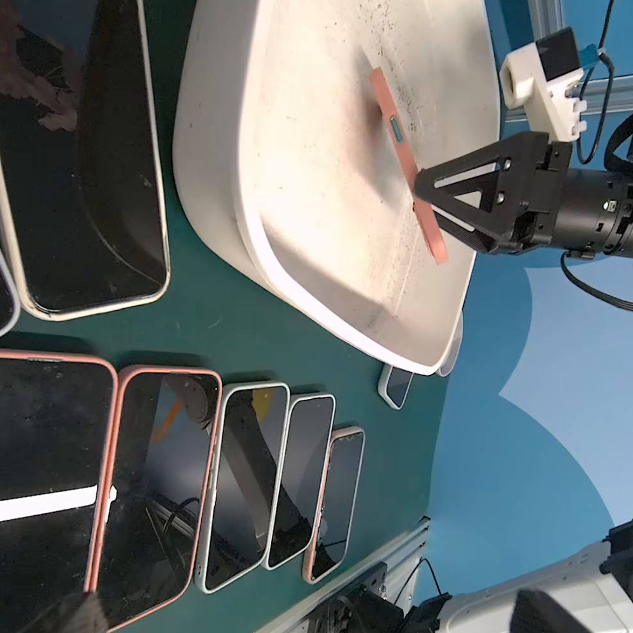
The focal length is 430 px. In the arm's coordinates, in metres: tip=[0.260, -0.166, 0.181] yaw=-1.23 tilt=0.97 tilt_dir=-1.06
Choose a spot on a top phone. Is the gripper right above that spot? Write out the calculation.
Top phone: pixel (43, 2)
Spot straight below the gripper: (1, 411)
Offset right in the image ≈ 0.046 m
Offset up in the image ≈ 0.149 m
Image right, in the arm's axes = (cos(yaw), sin(yaw)) = (cos(-1.23), sin(-1.23)) = (0.334, -0.942)
Image up, in the arm's axes = (-sin(yaw), cos(yaw)) = (0.942, 0.334)
Move = offset right · image right + offset up · image up = 0.046 · (0.334, -0.942) + 0.149 · (0.942, 0.334) = (0.156, 0.006) m
Goal = tip + move = (0.260, -0.166) + (0.156, 0.006) = (0.416, -0.160) m
Distance to move = √(0.156² + 0.006²) = 0.156 m
Lined up (within 0.02 m)? 0.156 ≥ 0.02, so no
